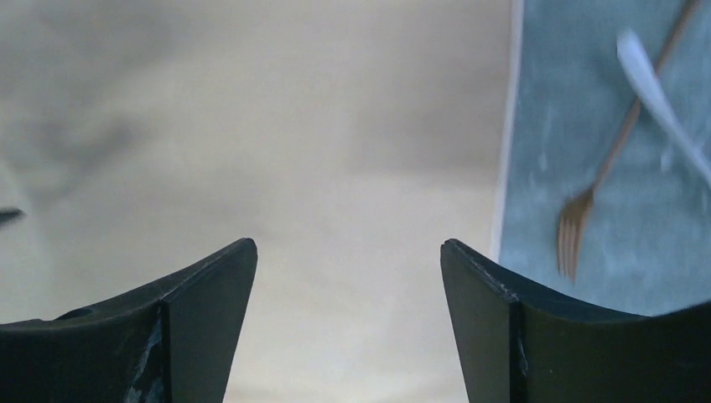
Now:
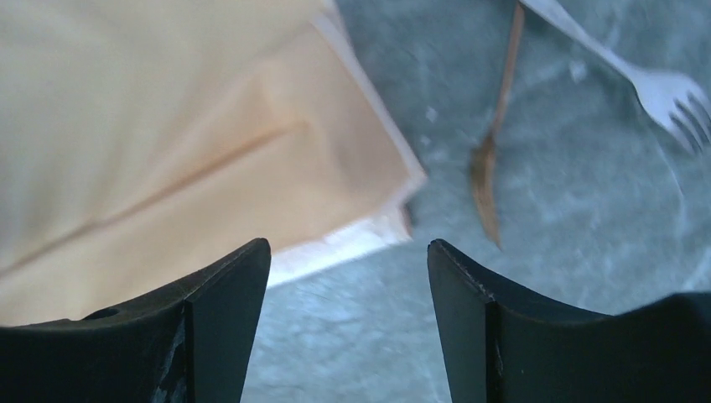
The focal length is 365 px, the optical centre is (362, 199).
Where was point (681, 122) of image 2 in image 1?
out of view
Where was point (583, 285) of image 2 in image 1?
hidden
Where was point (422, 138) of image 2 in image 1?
[530, 176]
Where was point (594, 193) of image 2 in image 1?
[652, 259]
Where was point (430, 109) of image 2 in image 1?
[544, 158]
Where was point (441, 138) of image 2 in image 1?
[545, 182]
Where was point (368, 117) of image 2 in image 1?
[493, 150]
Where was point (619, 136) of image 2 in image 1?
[684, 219]
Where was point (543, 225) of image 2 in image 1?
[606, 273]
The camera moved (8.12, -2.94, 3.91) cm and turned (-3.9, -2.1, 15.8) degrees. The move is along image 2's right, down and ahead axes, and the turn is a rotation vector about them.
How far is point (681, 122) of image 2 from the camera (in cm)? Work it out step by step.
Match in image 1: out of view, so can't triangulate
Estimated depth ≈ 17.9 cm
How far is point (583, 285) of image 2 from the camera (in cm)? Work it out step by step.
Match in image 1: hidden, so can't triangulate
Estimated depth ≈ 21.4 cm
